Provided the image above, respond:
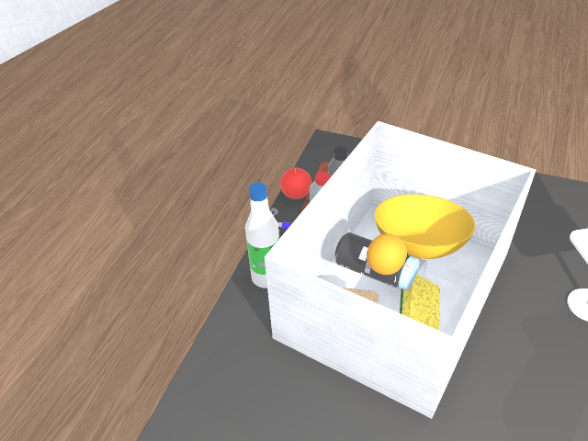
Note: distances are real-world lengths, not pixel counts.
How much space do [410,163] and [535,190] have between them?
346mm

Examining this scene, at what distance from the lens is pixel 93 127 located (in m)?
2.817

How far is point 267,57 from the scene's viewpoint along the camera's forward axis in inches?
127.43

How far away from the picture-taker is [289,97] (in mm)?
2943

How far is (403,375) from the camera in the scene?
0.879 meters

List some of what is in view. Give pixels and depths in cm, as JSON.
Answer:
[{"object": "bowl", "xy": [425, 224], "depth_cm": 109.6}, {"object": "sponge", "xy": [422, 302], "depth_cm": 98.3}]

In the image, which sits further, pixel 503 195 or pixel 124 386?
pixel 124 386

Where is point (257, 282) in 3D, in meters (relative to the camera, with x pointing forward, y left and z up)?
(1.107, 0.070, -0.119)

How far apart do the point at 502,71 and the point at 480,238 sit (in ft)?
7.208

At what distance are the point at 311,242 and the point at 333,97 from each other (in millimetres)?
2033

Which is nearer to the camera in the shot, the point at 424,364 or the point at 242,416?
the point at 424,364

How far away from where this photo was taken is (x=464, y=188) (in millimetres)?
1098

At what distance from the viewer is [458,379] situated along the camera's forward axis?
0.963 meters

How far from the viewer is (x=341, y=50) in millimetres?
3261

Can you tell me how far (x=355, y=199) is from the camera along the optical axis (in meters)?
1.143

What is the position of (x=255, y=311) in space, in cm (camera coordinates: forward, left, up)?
(107.4, 7.1, -17.0)

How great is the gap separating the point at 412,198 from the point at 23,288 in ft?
5.297

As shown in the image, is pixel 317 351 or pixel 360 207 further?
pixel 360 207
